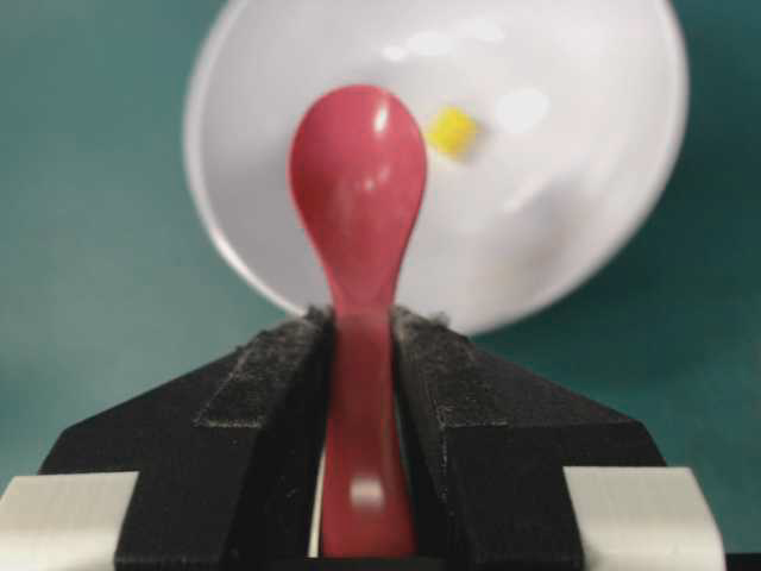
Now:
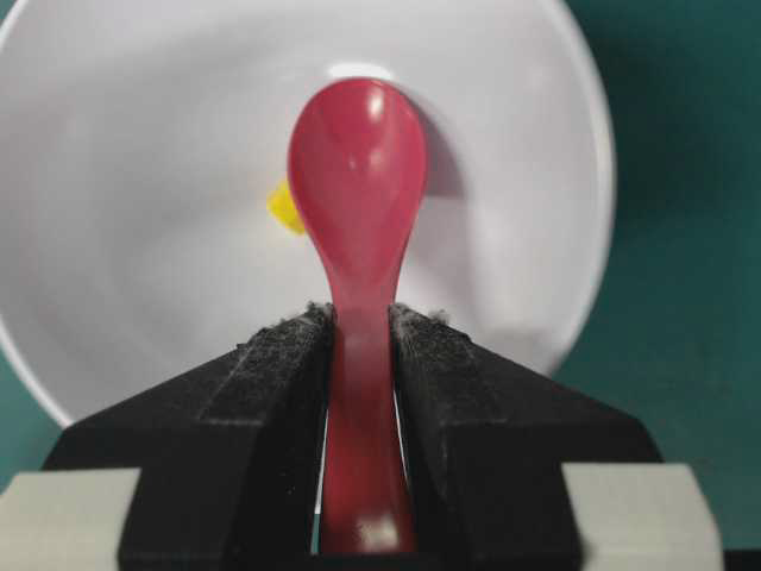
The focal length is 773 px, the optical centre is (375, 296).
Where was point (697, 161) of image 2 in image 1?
[749, 79]
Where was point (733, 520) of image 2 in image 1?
out of view
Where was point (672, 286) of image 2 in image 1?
[743, 179]
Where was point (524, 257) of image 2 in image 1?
[612, 134]
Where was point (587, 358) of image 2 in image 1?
[678, 246]
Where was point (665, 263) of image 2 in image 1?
[734, 162]
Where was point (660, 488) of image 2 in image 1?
on the gripper
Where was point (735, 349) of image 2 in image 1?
out of view
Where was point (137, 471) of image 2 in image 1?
on the gripper
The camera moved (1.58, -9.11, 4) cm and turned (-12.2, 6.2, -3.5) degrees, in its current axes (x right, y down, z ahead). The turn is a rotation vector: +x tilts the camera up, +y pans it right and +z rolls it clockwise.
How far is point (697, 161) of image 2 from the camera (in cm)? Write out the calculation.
Same point in image 1: (749, 79)
Lens distortion: small
With the camera's turn undone = (749, 79) rotated by (12.2, -6.2, 3.5) degrees = (694, -75)
Disparity in y = -75 - 161 = -236 px
Pixels from centre = -75 - 296 = -371 px
Depth = (focal length · move down - pixels from centre · move ahead) / disparity = (773 · (-9.11) - (-371) · 4) / (-236) = (-7042.03 - (-1484)) / (-236) = -5558.03 / (-236) = 23.6 cm
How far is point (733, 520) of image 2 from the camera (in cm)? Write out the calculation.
Same point in image 1: out of view, so can't triangulate
Depth by eye ≈ 23.5 cm
